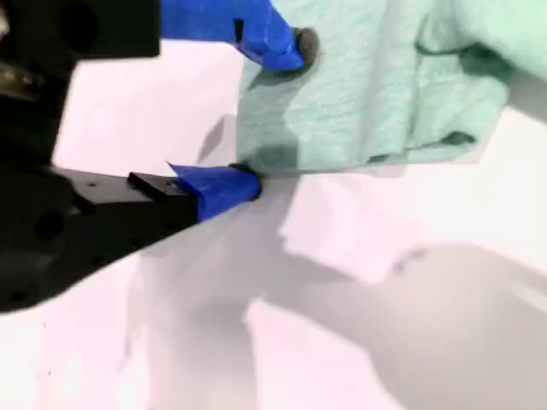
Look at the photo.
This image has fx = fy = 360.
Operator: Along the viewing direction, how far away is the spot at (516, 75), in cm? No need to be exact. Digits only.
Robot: 8
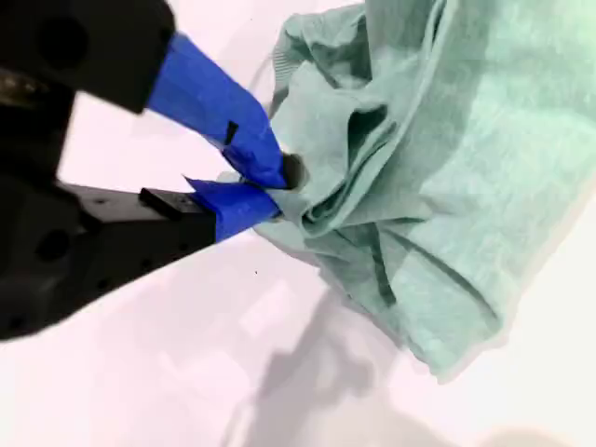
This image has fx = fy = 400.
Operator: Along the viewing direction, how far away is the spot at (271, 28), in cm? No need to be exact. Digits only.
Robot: 22
